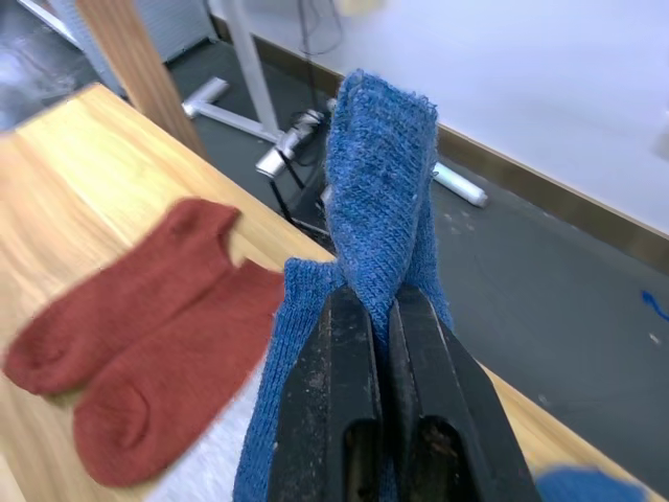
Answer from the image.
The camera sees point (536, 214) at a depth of 1.060 m.
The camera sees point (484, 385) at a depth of 0.065 m.
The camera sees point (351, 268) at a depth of 0.088 m.
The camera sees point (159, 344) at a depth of 0.281 m.
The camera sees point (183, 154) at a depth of 0.385 m.
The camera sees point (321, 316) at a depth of 0.078 m.
